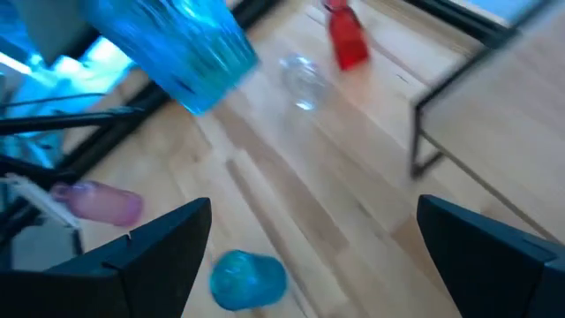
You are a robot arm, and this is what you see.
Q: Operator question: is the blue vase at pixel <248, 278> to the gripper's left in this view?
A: Yes
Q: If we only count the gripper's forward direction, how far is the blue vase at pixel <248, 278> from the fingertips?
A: 14.4 centimeters forward.
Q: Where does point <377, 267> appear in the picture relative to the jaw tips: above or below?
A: Below.
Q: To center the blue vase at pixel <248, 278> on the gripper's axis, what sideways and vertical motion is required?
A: 5.3 centimeters left and 17.2 centimeters down.
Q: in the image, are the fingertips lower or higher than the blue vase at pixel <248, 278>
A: Higher.
